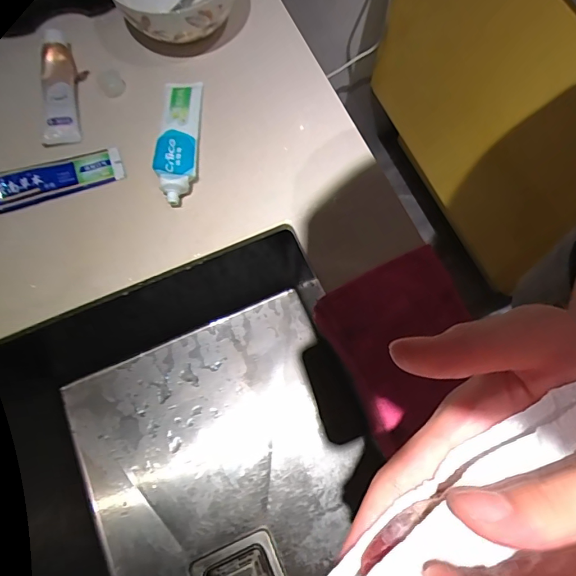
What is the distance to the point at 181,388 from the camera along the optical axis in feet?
2.112

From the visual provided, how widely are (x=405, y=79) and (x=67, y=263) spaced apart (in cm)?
99.8

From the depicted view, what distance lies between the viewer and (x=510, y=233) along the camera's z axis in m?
0.847

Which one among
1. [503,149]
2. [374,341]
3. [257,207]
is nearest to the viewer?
[374,341]

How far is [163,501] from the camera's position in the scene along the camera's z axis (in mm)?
600

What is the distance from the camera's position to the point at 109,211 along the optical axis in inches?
18.82

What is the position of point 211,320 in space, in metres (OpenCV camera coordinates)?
(-0.116, 0.049, 0.665)

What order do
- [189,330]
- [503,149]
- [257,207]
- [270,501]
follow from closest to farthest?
[257,207] → [270,501] → [189,330] → [503,149]

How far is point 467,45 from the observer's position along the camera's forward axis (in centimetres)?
111.4

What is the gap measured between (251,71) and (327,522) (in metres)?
0.639

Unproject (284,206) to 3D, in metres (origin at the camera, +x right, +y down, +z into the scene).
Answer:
(-0.004, -0.087, 0.467)

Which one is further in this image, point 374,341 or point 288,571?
point 288,571

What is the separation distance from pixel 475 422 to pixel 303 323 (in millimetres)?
499

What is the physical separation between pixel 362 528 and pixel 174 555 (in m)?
0.528

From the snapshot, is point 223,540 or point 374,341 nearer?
point 374,341

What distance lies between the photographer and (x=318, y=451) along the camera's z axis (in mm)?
610

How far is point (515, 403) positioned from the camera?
17.1 cm

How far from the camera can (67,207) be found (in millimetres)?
487

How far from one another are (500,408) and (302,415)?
476 mm

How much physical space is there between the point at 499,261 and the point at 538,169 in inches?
10.46

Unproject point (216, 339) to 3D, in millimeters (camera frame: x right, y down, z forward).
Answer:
(-108, 79, 668)

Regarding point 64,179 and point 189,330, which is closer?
point 64,179

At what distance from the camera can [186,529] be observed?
59.0 cm
